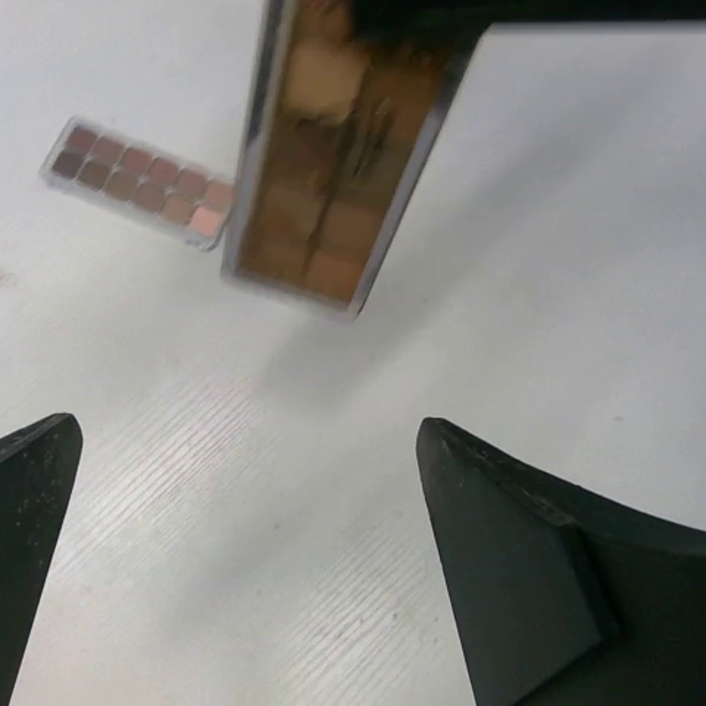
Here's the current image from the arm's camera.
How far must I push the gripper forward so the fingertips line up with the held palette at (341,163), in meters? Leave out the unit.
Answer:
0.065
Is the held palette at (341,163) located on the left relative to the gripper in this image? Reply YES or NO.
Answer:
NO
